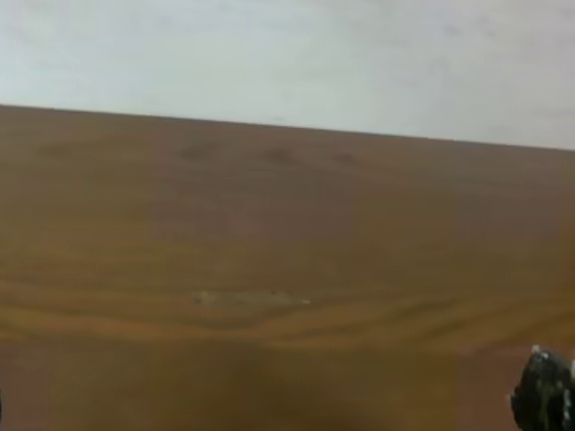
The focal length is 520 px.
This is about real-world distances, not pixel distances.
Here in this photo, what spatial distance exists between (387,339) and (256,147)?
0.283 meters

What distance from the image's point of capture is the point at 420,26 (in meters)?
0.585

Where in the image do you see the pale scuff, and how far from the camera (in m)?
(253, 300), 0.356 m

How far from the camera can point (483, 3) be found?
0.582 m

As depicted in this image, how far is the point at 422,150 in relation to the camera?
0.619 metres

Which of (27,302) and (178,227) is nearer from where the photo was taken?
(27,302)

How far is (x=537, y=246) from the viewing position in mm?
473

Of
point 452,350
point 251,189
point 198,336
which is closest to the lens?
point 198,336

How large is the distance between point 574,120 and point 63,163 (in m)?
0.603

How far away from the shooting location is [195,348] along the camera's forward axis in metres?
0.312

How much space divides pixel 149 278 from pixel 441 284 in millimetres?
218

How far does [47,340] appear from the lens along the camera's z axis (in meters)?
0.298

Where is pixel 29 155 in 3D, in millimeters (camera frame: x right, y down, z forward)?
(-247, -57, 477)

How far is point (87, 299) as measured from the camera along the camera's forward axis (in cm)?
33.3

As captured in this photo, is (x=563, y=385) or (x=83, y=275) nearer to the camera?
(x=563, y=385)

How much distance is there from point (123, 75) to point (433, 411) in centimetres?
45.8

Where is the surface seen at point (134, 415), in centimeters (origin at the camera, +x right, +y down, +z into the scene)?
(-8.0, 10.5, 26.6)

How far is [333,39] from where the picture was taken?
22.72 inches
